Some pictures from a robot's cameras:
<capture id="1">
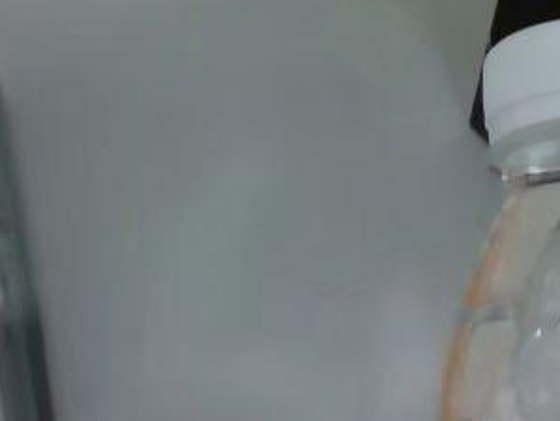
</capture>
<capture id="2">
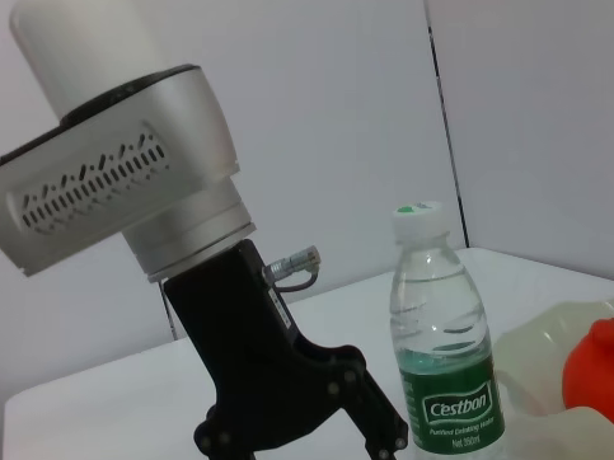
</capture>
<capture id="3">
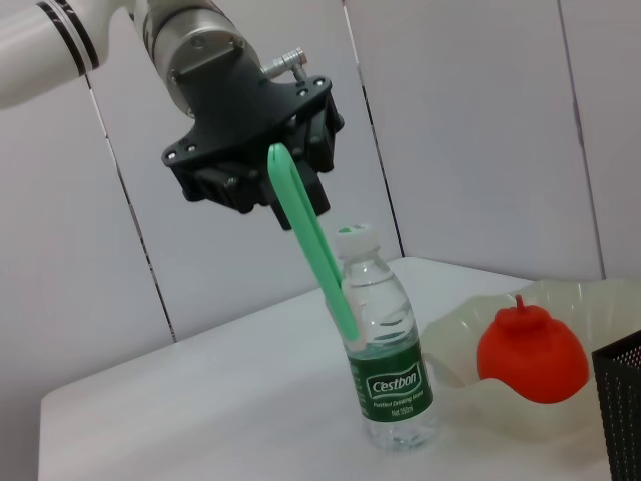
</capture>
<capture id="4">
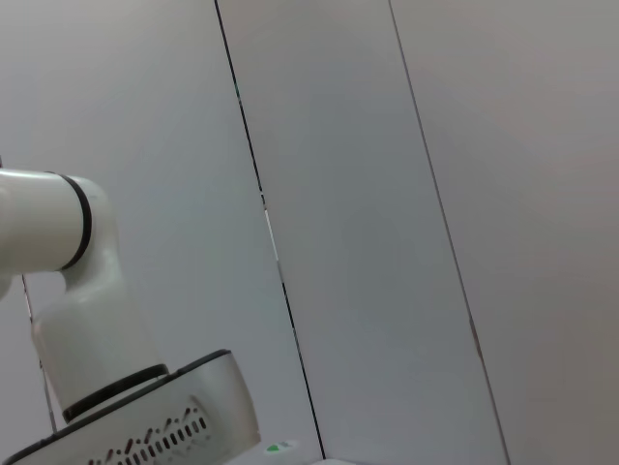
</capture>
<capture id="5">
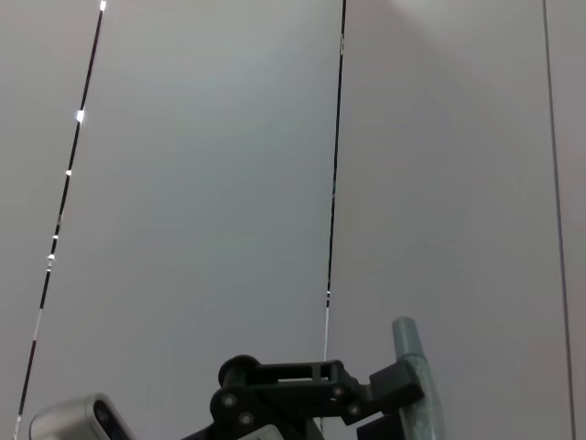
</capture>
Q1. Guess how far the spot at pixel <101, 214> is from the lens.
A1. 74.8 centimeters

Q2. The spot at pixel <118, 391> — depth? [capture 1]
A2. 31.0 centimeters

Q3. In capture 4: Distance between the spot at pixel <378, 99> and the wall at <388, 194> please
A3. 13.0 centimeters

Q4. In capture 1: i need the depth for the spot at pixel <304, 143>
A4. 34.5 centimeters

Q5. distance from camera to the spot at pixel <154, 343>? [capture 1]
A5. 31.7 centimeters

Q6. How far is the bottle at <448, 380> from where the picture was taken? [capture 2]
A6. 44.8 centimeters

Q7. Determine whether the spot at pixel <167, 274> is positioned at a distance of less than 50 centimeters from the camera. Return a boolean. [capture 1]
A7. True

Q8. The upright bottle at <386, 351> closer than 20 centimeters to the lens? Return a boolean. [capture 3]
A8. False

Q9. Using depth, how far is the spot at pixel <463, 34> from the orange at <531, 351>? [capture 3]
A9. 44.0 centimeters

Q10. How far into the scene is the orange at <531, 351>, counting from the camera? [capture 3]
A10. 48.3 centimeters

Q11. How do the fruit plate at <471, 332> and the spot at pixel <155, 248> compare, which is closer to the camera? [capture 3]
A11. The fruit plate at <471, 332>

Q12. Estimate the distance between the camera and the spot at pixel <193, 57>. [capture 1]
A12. 36.1 centimeters

